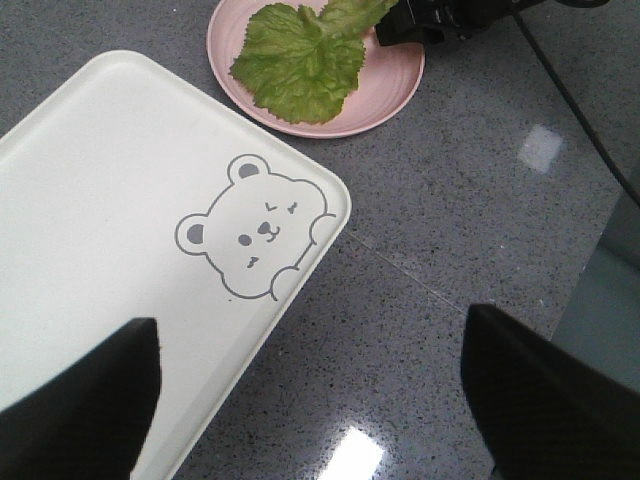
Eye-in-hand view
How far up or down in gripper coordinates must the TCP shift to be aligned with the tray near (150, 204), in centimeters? You'd move 6.4 cm down.
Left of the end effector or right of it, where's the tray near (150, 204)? Left for the tray near (150, 204).
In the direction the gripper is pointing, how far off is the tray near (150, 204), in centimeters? Around 27.6 cm forward.
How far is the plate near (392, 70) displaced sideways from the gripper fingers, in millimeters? Best guess: 87 mm to the right.
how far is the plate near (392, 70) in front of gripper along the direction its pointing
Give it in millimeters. Looks like 385 mm.
